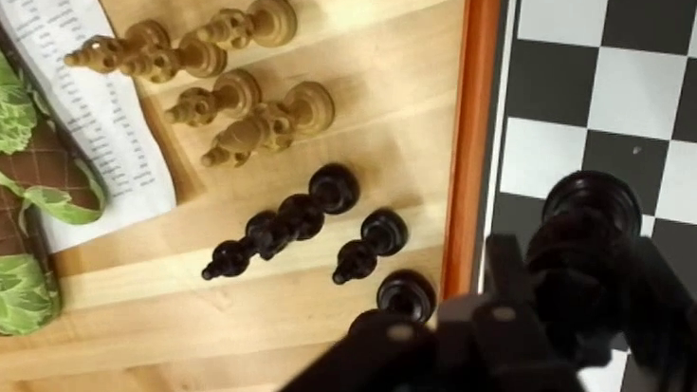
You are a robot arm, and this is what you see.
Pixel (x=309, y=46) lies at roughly 40.0 centimeters from the camera.
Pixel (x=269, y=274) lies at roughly 46.6 centimeters from the camera.
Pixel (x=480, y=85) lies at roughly 35.0 centimeters from the camera.
